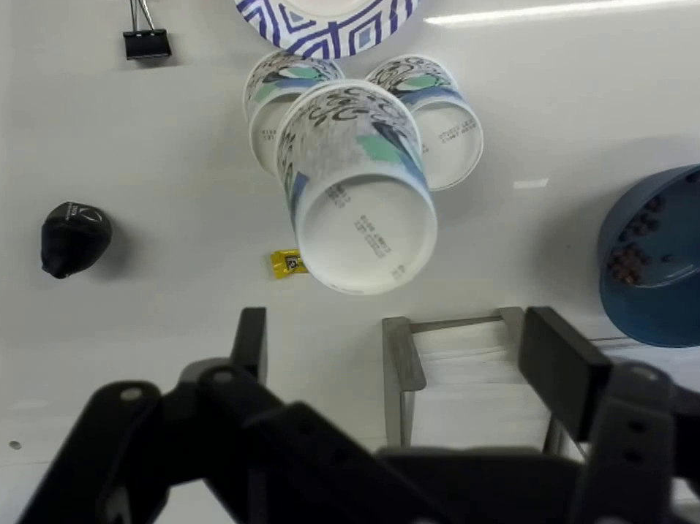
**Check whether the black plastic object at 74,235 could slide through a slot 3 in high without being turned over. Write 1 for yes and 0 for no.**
1

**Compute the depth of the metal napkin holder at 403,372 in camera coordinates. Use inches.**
18.6 in, roughly.

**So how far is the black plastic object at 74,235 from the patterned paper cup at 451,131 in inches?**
Around 12.1 in.

